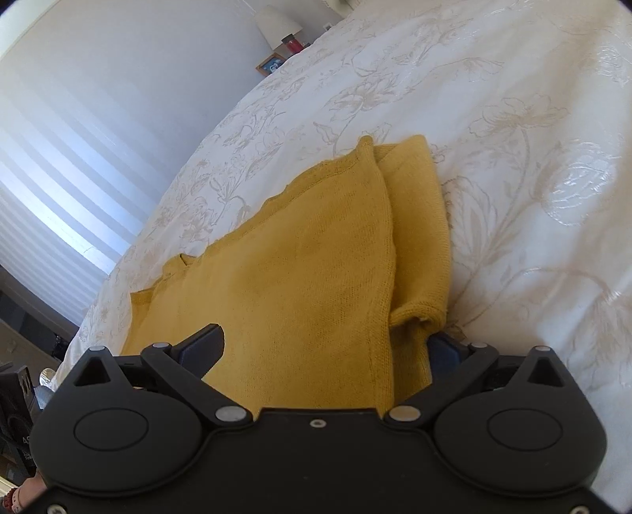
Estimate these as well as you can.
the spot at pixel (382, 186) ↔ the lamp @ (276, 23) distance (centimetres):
156.6
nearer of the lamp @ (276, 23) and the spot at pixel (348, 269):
spot at pixel (348, 269)
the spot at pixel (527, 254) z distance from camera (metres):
0.105
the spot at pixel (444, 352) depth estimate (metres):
0.095
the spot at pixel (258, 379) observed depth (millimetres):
161
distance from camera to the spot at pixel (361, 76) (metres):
0.317
